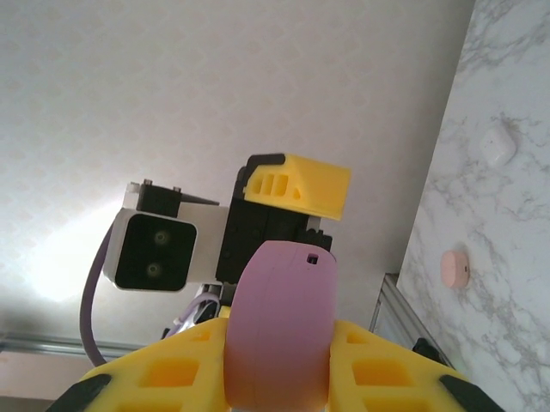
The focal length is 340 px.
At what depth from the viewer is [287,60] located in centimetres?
66.1

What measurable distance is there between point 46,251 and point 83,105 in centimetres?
33.9

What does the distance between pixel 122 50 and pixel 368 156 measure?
53.0 cm

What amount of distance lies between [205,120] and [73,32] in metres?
0.283

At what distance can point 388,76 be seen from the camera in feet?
2.237

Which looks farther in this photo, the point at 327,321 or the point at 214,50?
the point at 214,50

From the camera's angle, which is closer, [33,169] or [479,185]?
[479,185]

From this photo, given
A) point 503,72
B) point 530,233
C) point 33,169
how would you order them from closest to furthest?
point 530,233 → point 503,72 → point 33,169

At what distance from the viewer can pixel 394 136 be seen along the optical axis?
28.25 inches

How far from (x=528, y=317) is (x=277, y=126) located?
0.514m

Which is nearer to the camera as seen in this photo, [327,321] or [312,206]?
[327,321]

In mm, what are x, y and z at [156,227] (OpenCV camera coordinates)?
(-64, 10, 182)

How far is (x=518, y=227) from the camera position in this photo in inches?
16.89

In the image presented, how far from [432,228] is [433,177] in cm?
10.1

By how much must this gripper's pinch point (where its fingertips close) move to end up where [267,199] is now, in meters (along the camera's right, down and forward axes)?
(-0.004, -0.040, 0.073)

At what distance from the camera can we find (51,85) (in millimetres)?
644

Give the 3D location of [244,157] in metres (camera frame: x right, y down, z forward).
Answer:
(-0.064, -0.107, 0.708)

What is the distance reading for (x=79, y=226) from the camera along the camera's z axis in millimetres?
731

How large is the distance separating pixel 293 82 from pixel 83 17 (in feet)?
1.323

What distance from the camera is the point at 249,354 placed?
7.6 cm

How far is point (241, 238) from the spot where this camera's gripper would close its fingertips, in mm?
117

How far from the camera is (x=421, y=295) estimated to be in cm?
64.2

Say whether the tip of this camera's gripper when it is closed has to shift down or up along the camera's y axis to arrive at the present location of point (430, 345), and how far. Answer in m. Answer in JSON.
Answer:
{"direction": "down", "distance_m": 0.200}

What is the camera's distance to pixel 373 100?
69.4 centimetres

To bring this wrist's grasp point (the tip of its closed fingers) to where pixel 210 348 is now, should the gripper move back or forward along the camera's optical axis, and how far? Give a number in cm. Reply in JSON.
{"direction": "back", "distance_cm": 1.9}

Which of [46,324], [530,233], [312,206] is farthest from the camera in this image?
[46,324]

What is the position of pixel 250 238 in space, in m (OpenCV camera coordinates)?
(-0.015, 0.018, 0.207)
